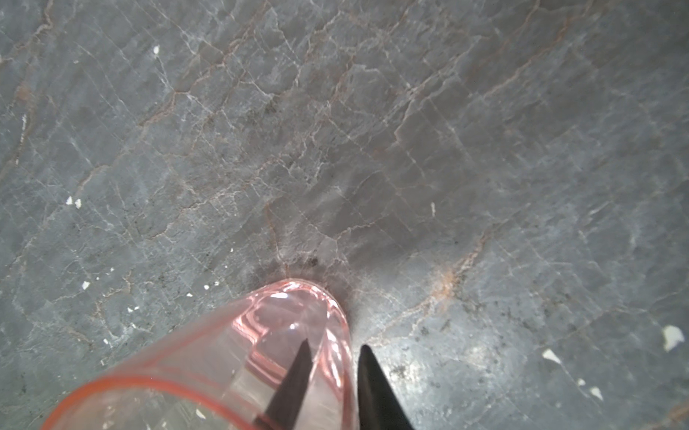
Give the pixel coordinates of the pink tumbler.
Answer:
[260,329]

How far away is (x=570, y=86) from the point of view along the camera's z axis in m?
0.114

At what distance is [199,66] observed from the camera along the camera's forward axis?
0.136 metres

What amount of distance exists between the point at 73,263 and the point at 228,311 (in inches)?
4.74

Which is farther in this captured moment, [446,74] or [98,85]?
[98,85]

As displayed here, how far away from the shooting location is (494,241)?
12.5cm

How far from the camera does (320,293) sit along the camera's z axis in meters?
0.139

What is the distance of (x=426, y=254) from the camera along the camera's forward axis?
0.425 feet

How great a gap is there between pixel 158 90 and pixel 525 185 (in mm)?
201

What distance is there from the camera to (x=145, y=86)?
5.58 inches

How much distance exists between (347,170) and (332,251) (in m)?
0.042

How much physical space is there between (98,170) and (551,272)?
0.261 m

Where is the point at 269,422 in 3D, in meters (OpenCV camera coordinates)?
(-0.018, 0.046, 0.059)

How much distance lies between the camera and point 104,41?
0.143 meters

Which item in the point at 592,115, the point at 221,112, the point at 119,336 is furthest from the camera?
the point at 119,336

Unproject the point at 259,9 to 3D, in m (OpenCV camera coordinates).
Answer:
(-0.045, -0.102, 0.129)

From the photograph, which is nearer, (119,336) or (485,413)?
(485,413)

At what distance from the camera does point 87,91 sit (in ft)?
0.484
